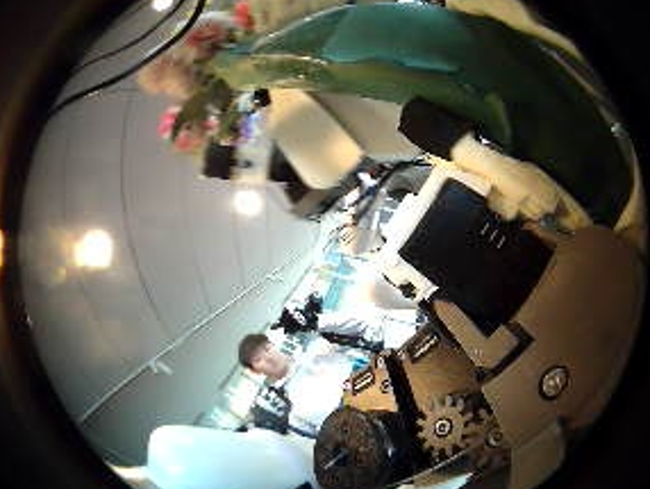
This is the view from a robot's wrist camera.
How far into the scene is the spot at [278, 299], counting from the camera in centimetres? Digits only. -> 326
In terms of distance to the camera, which is greater: the spot at [187, 321] or the spot at [264, 362]? -> spot at [187, 321]
What's farther from the viewpoint: the spot at [194, 283] or the spot at [244, 312]? -> spot at [244, 312]
From where this photo was taken, how far away is the spot at [201, 285] in centimetres? Digits only. -> 158
Depth estimate for the spot at [201, 199], please. (in centimetres) Digits only. -> 139
Estimate the distance that separates the spot at [264, 362] and the spot at [201, 285]. (in centimetres) Digits only. -> 141
